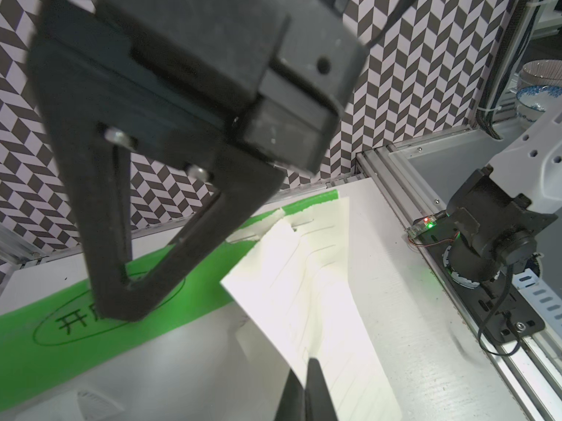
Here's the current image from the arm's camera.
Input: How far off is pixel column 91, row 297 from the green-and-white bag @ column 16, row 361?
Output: 3.4 cm
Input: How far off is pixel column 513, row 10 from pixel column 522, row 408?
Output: 58.2 cm
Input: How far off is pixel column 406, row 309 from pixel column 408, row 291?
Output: 2.5 cm
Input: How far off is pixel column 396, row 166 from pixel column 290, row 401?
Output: 49.8 cm
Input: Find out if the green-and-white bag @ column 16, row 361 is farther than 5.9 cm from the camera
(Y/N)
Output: Y
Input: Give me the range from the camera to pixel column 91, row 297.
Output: 9.7 cm
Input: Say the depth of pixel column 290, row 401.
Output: 6.5 cm
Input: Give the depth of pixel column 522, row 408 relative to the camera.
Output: 23.5 cm
